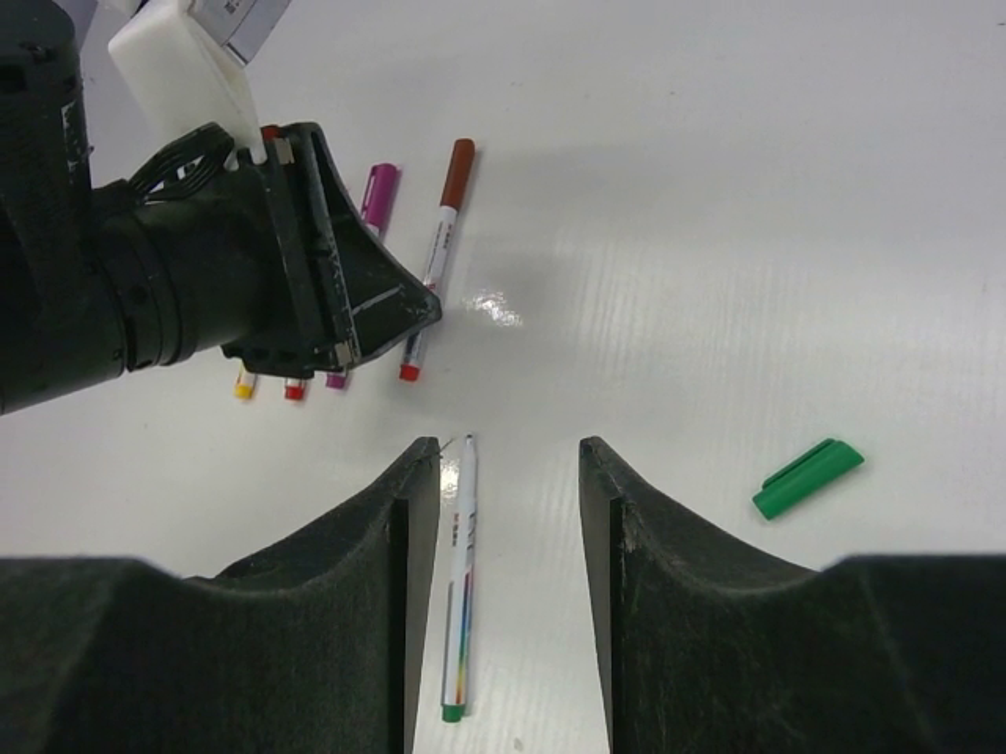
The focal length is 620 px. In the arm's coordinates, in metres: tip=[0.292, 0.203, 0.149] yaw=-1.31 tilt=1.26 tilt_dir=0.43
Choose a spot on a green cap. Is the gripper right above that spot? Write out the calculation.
Green cap: pixel (829, 459)
Where the gripper would land: (655, 509)
Gap right in the image ~ 0.070 m
Gap up in the image ~ 0.013 m
Image right, in the arm's axes = (cos(yaw), sin(yaw)) = (cos(-1.31), sin(-1.31)) = (0.258, -0.966)
Image up, in the arm's axes = (-sin(yaw), cos(yaw)) = (0.966, 0.258)
Move = gap right * image right + gap up * image up = 0.070 * (0.258, -0.966) + 0.013 * (0.966, 0.258) = (0.031, -0.064) m
New position = tip + move = (0.292, 0.203) + (0.031, -0.064) = (0.323, 0.139) m
Length of the move = sqrt(0.031**2 + (-0.064)**2) = 0.071 m
Lined up (within 0.02 m)? 0.071 >= 0.02, so no
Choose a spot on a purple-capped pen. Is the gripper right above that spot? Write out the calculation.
Purple-capped pen: pixel (379, 211)
Where the gripper would land: (655, 509)
Gap right in the image ~ -0.147 m
Gap up in the image ~ 0.184 m
Image right, in the arm's axes = (cos(yaw), sin(yaw)) = (cos(-1.31), sin(-1.31)) = (0.258, -0.966)
Image up, in the arm's axes = (-sin(yaw), cos(yaw)) = (0.966, 0.258)
Move = gap right * image right + gap up * image up = -0.147 * (0.258, -0.966) + 0.184 * (0.966, 0.258) = (0.140, 0.189) m
New position = tip + move = (0.292, 0.203) + (0.140, 0.189) = (0.432, 0.392) m
Length of the move = sqrt(0.140**2 + 0.189**2) = 0.235 m
Lined up (within 0.02 m)? 0.235 >= 0.02, so no
